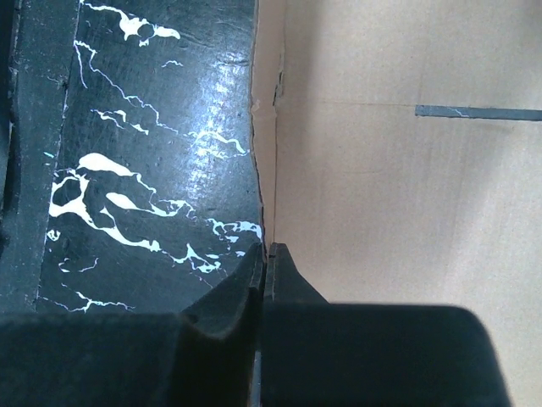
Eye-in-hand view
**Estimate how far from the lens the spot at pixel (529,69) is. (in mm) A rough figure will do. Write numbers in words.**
One hundred forty-five millimetres

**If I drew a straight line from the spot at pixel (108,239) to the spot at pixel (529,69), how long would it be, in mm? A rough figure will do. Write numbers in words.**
Two hundred six millimetres

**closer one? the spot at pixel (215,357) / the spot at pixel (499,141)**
The spot at pixel (215,357)

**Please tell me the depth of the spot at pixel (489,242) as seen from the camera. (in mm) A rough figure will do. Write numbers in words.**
One hundred sixty-five millimetres

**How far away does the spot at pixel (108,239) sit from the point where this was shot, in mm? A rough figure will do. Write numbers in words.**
One hundred eighty-eight millimetres

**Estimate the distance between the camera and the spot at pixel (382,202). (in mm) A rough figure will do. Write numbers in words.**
One hundred sixty-six millimetres

